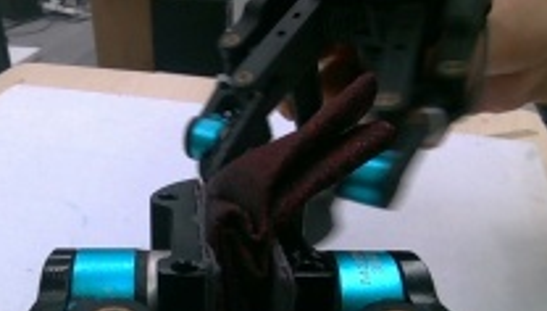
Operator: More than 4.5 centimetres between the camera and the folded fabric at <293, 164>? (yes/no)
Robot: yes
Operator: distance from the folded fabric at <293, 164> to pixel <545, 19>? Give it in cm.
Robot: 21.0 centimetres
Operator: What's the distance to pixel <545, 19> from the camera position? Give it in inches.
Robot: 10.5 inches
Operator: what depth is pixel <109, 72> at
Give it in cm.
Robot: 67.2 centimetres
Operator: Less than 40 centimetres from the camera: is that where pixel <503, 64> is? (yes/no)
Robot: yes
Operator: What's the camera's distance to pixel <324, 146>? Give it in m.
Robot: 0.097 metres
